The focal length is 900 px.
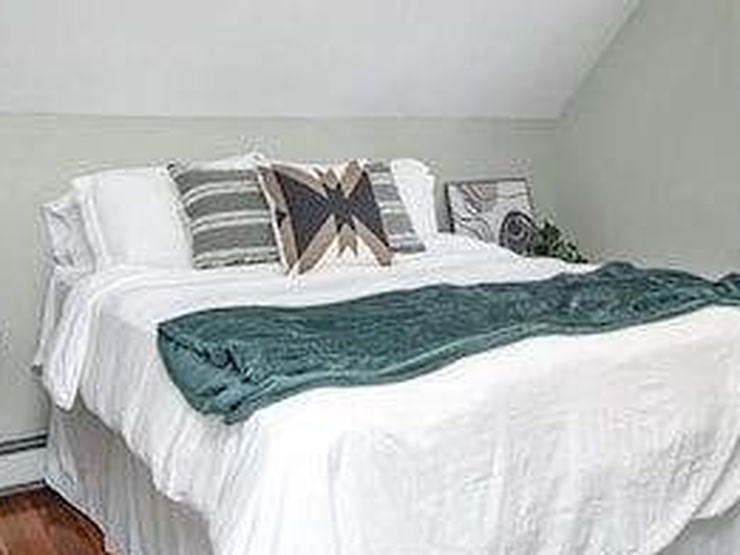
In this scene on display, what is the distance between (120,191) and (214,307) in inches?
32.2

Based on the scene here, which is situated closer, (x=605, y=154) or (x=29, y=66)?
(x=29, y=66)

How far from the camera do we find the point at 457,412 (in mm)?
1666

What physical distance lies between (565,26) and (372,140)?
1000 millimetres

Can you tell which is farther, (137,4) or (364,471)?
(137,4)

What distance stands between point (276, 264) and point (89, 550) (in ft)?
3.30

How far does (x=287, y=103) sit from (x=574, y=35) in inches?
54.2

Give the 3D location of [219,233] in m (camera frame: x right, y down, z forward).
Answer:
(-0.46, -0.14, 2.82)

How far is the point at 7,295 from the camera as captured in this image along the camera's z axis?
10.3 ft

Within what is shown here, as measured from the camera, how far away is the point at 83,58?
10.1ft

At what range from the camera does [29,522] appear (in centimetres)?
293

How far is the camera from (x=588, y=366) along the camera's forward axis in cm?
186

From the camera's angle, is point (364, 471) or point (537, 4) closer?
point (364, 471)

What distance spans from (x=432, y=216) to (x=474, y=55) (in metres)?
0.89

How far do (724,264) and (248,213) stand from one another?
6.75 ft

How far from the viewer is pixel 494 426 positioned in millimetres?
1701

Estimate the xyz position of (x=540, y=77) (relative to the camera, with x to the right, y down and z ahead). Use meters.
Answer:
(0.81, -0.94, 4.21)

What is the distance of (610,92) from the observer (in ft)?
13.8

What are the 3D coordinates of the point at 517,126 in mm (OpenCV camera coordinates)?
(733, -749, 4413)

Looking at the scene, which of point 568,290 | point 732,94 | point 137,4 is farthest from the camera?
point 732,94

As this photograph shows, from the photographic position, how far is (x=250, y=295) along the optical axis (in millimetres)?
2484

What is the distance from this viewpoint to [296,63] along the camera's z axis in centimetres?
349

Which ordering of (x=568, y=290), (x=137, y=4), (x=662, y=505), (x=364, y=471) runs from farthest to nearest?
(x=137, y=4) → (x=568, y=290) → (x=662, y=505) → (x=364, y=471)
